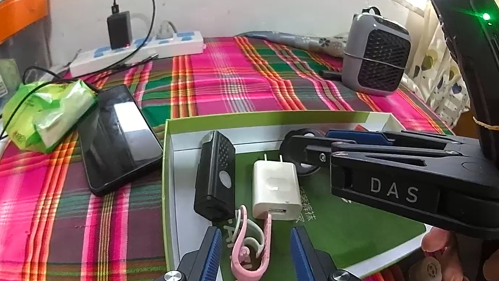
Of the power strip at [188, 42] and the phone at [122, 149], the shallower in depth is the phone.
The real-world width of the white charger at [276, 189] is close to 32 mm.
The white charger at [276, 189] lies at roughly 151 mm from the camera.
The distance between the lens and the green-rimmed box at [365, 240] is 154 mm.
